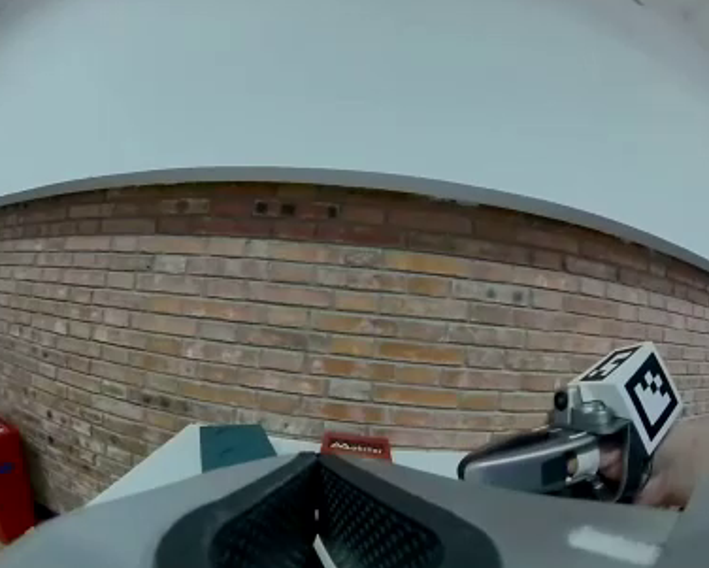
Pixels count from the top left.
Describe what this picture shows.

A wide-angle view past dark gripper fingers shows a brick wall below a pale surface, with a white table holding a red item and a teal item, and a hand-held device with a black-and-white marker cube at the right.

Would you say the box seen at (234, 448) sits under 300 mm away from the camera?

no

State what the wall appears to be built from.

Brick

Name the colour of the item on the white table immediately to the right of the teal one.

Red

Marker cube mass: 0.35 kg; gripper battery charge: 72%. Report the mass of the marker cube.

The marker cube has a mass of 0.35 kg.

